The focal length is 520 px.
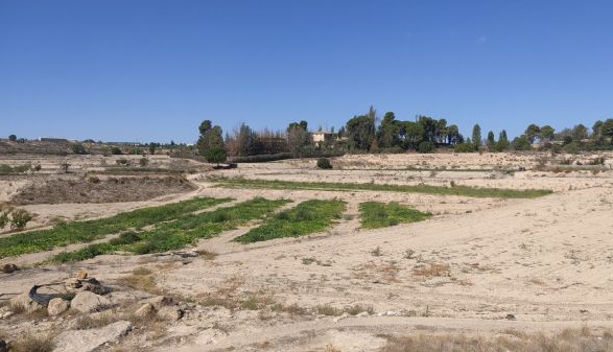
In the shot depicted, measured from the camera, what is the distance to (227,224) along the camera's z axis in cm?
2845

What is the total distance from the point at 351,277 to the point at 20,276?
1031cm

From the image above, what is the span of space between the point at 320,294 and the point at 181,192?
42.2 metres

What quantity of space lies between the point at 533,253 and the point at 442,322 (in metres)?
9.44

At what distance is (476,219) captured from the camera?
26876 millimetres

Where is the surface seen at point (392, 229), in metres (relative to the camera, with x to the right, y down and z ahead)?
(4.17, 2.59, 25.31)

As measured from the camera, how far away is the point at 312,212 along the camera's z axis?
3284cm

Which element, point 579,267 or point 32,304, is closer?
point 32,304

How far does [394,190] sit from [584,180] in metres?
15.5

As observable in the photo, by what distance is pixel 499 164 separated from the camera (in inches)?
2938

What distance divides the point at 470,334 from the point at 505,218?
17834 millimetres

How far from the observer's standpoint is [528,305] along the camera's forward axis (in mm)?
12770

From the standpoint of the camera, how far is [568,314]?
11885mm

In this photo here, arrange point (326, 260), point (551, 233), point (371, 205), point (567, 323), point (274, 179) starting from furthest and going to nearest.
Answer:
point (274, 179) → point (371, 205) → point (551, 233) → point (326, 260) → point (567, 323)

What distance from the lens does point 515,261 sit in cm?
1759

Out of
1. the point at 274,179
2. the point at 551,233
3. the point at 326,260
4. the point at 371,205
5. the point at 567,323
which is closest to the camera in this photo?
the point at 567,323

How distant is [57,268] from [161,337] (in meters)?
9.02

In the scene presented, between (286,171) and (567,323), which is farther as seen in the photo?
(286,171)

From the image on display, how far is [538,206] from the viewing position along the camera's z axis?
1164 inches

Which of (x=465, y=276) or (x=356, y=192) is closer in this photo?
(x=465, y=276)

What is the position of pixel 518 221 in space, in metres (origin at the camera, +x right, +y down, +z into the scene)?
(10.35, 2.24, 25.27)

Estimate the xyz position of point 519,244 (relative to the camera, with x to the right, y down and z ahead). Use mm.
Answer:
(8294, 2685, 20150)

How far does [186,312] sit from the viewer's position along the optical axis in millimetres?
11755
